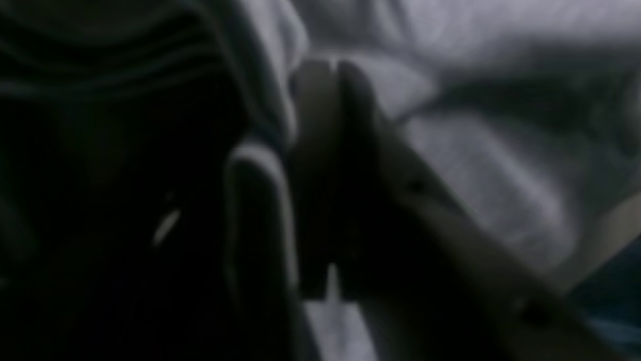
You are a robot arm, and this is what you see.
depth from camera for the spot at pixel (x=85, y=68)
11.7 cm

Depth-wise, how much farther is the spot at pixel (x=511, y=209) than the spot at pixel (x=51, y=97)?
10.3 cm

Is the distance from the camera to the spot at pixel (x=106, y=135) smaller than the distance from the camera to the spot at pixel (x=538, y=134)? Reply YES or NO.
YES

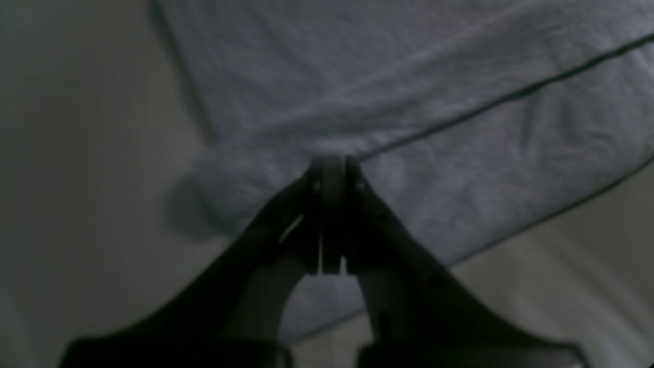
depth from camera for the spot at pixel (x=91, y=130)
18.4 cm

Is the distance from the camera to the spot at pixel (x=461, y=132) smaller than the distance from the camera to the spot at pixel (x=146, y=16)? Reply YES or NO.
YES

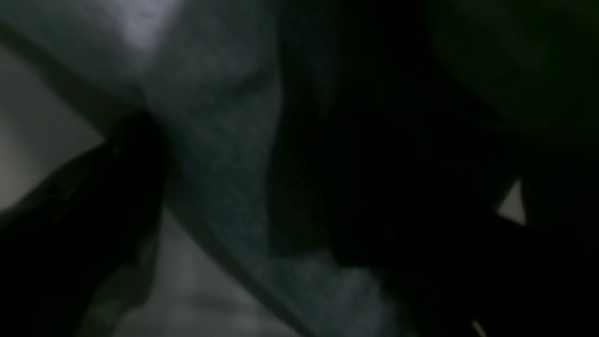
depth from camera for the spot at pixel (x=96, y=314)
10.1 cm

